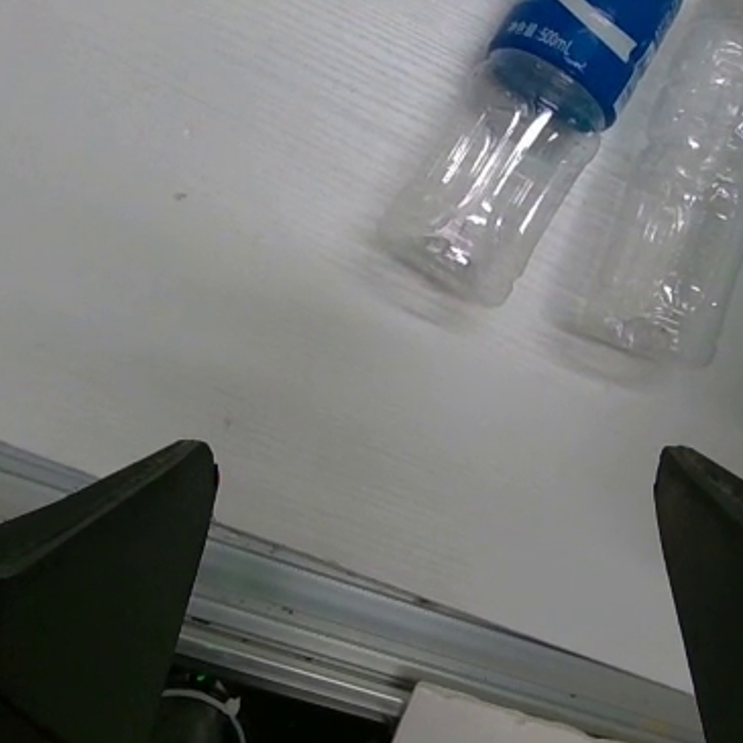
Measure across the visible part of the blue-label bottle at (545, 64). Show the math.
Real size ≈ 6.1 cm
Opposite edges: (495, 34), (620, 109)
Size in the image = √((620 - 495)² + (109 - 34)²) = 146 px
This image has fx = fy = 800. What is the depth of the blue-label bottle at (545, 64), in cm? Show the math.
Distance from the camera = focal length × real size / size in the image = 800 × 6.1 / 146 = 33.4 cm
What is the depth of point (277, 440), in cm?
38.0
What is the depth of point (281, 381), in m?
0.38
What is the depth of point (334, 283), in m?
0.37
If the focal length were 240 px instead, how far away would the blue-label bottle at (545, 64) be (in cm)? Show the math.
Distance from the camera = focal length × real size / size in the image = 240 × 6.1 / 146 = 10.0 cm
